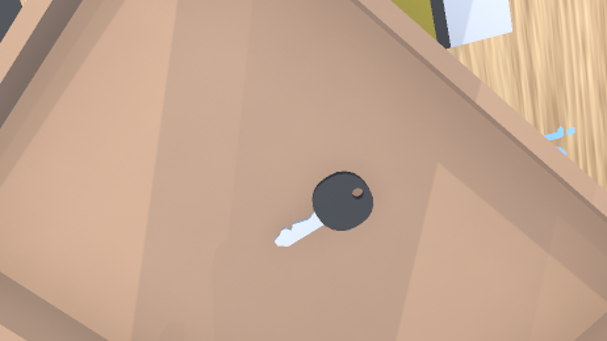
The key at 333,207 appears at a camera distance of 8 inches.
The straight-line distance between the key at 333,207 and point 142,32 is 3 inches.
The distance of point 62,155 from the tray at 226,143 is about 2 inches.
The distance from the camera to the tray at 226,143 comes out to 7 inches.
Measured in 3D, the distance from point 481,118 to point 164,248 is 5 inches.
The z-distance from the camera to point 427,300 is 8 inches.
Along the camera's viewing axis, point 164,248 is 8 inches out.
